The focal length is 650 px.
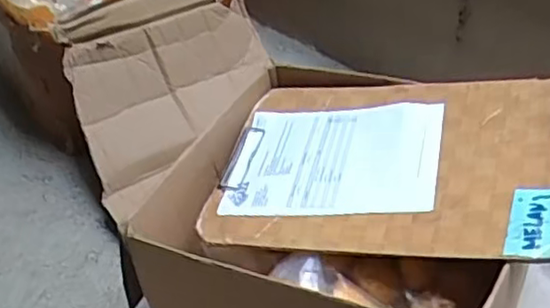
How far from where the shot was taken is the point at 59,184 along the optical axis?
3.171ft

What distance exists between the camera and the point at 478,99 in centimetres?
65.9

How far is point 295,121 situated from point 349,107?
0.199 ft

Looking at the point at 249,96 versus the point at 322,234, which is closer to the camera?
the point at 322,234

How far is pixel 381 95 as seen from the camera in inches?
27.84

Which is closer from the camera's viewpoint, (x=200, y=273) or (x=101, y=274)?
(x=200, y=273)

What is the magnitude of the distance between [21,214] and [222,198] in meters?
0.414

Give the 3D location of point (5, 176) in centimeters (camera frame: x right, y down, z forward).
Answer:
(-41.5, 3.5, 99.4)

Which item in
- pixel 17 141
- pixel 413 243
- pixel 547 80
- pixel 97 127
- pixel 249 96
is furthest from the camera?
pixel 17 141

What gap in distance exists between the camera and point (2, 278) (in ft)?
2.700

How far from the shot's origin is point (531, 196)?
0.538 m

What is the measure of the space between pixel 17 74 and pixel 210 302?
25.83 inches

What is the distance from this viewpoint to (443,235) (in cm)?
53.4

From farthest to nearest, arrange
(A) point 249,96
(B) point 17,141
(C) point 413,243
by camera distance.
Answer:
(B) point 17,141
(A) point 249,96
(C) point 413,243

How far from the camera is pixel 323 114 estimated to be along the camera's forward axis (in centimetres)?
71.2

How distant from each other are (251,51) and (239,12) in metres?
0.074

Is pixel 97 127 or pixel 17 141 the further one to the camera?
pixel 17 141

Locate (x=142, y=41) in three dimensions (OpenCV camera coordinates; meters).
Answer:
(-0.192, -0.164, 0.942)

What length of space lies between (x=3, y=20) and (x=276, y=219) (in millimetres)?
593

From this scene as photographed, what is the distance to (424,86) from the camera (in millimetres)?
698

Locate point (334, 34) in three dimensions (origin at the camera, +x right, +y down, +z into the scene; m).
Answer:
(0.111, -0.221, 1.211)

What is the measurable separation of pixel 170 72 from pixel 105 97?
10.9 cm

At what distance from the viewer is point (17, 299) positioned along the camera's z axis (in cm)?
79.1
